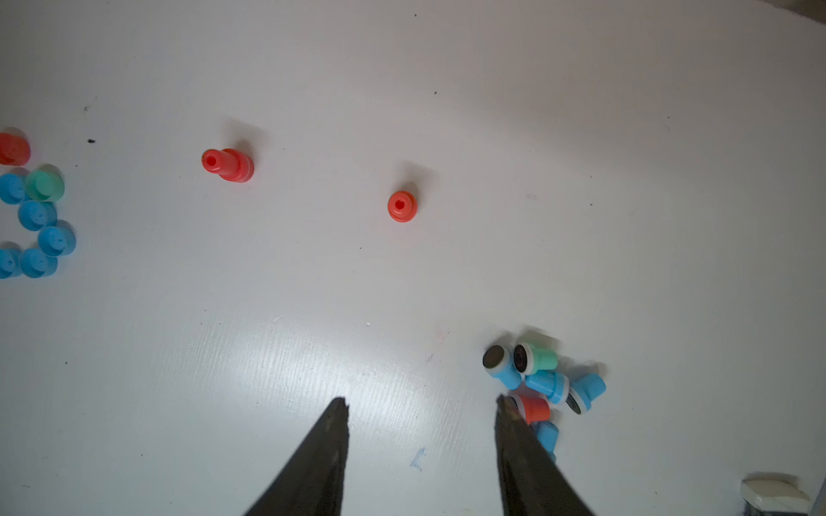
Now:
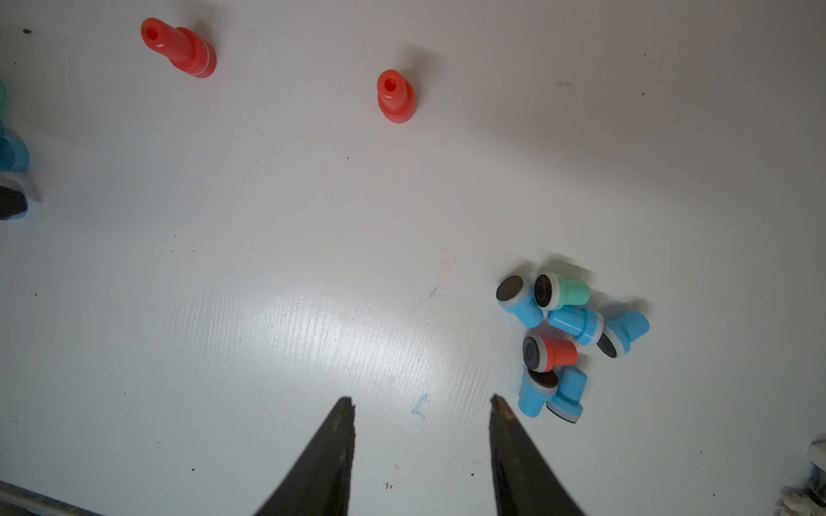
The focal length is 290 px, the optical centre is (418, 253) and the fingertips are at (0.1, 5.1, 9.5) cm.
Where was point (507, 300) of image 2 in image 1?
[491, 367]
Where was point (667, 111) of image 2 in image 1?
[611, 216]
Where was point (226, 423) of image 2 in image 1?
[238, 481]
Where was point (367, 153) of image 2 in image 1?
[376, 246]
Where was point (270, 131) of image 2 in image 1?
[296, 227]
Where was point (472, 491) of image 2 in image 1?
out of view
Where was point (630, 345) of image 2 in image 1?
[591, 403]
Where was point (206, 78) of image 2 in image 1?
[244, 182]
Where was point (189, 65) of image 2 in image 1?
[234, 177]
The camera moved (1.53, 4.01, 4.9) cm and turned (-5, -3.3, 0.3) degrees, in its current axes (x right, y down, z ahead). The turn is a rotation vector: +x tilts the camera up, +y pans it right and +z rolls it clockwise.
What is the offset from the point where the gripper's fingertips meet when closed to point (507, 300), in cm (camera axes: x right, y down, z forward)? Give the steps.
Same point in image 1: (491, 367)
Lens distortion: small, but non-square pixels can throw off triangulation
Depth ≈ 21.2 cm
Right of the camera ≈ 6.5 cm
Down from the camera ≈ 3.2 cm
Offset = (right, down, depth) - fingertips = (6.5, 3.2, 21.2) - (0.1, 5.1, 9.5) = (6.4, -1.9, 11.7) cm
Between the fingers? no
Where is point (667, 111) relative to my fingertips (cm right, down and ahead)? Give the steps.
Same point in image 1: (611, 216)
Lens distortion: small, but non-square pixels can throw off triangulation
Depth ≈ 21.0 cm
Right of the camera ≈ 18.1 cm
Down from the camera ≈ -9.6 cm
Offset = (right, down, depth) - fingertips = (18.1, -9.6, 21.0) - (0.1, 5.1, 9.5) = (18.0, -14.7, 11.5) cm
Between the fingers? no
